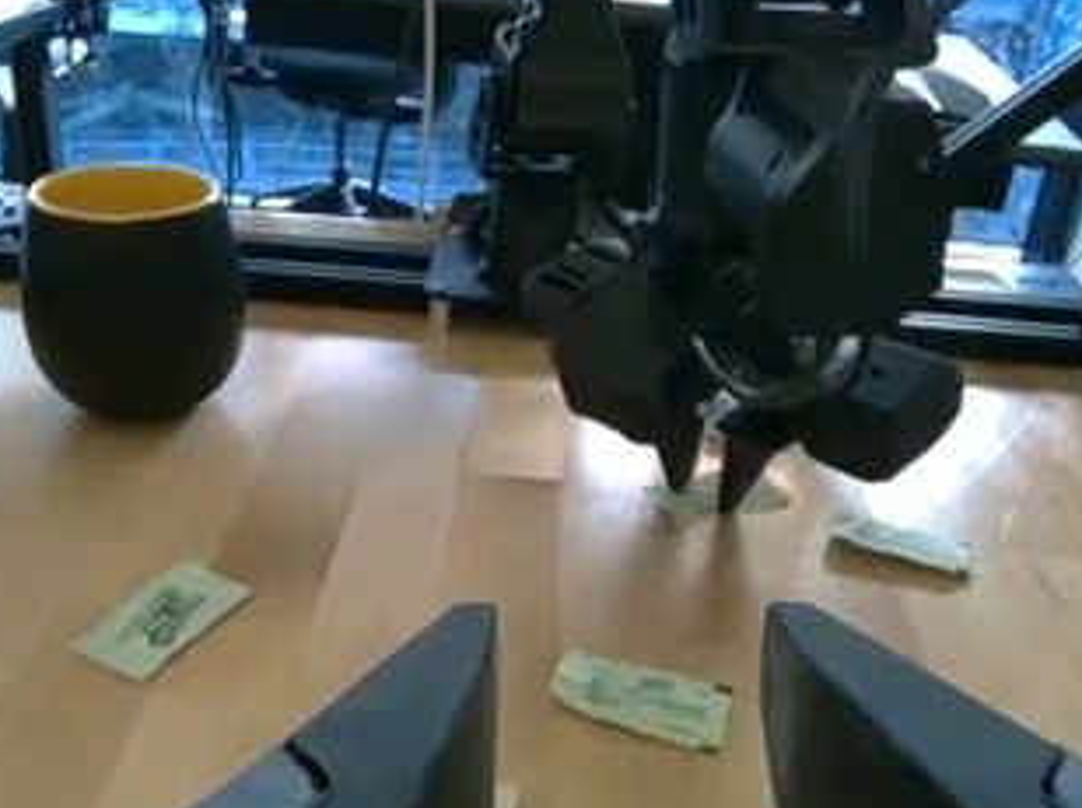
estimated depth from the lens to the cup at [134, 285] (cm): 50.9
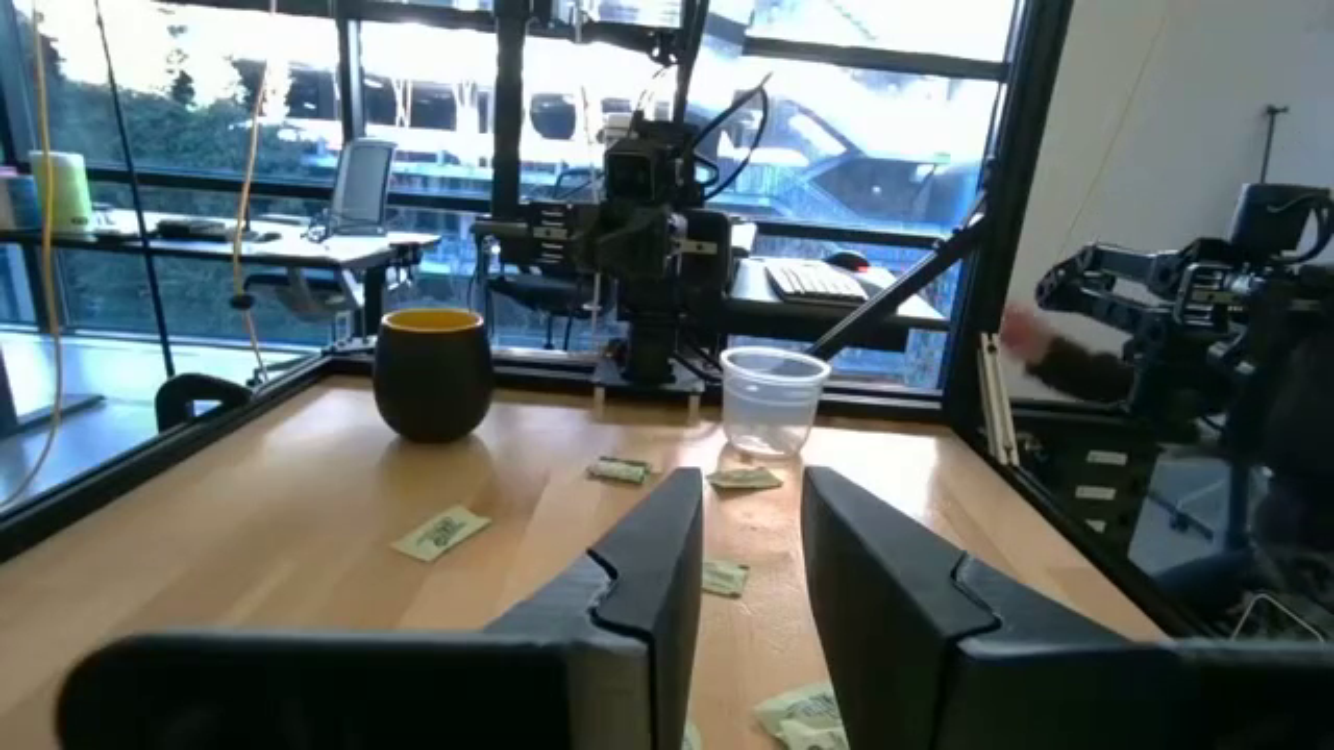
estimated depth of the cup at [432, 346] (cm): 57.0
